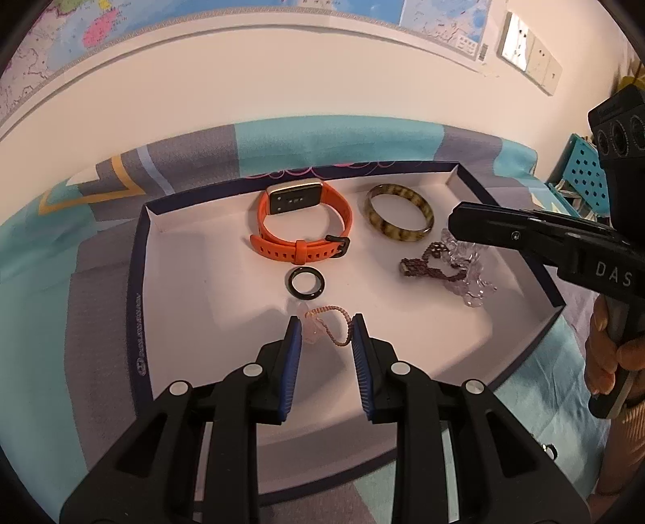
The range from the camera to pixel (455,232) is twelve centimetres.
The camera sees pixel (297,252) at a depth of fifteen centimetres.
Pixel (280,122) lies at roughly twenty centimetres from the camera.
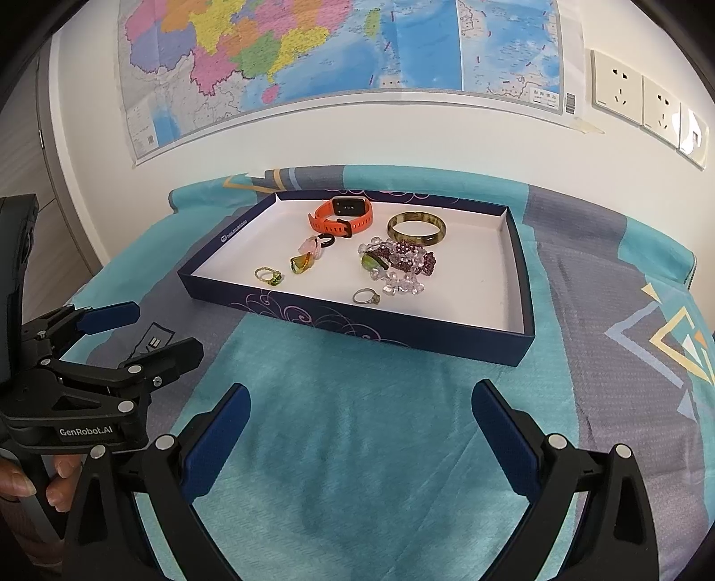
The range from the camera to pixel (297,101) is thirty-one centimetres.
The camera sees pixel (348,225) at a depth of twenty-seven centimetres.
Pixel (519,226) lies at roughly twenty-seven centimetres from the camera.
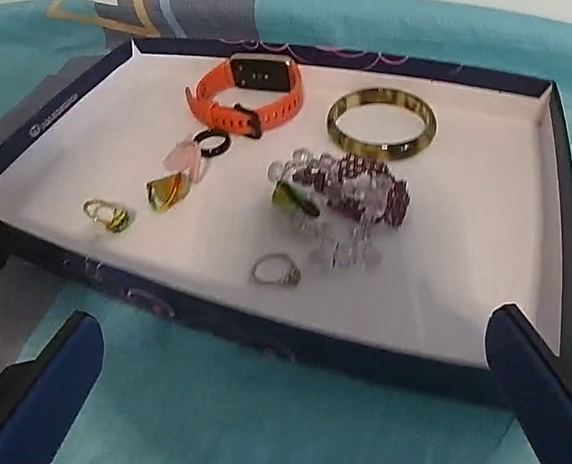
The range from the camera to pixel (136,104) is thirty-one centimetres.
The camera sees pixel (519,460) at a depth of fourteen centimetres.
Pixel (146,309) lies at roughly nineteen centimetres from the camera.
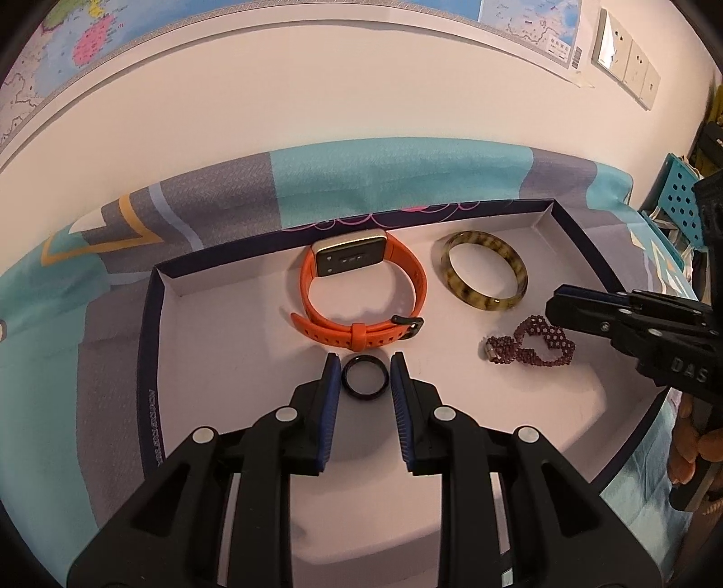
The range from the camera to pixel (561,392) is thirteen centimetres.
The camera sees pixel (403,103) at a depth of eighteen centimetres.
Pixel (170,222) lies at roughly sixteen centimetres from the camera.
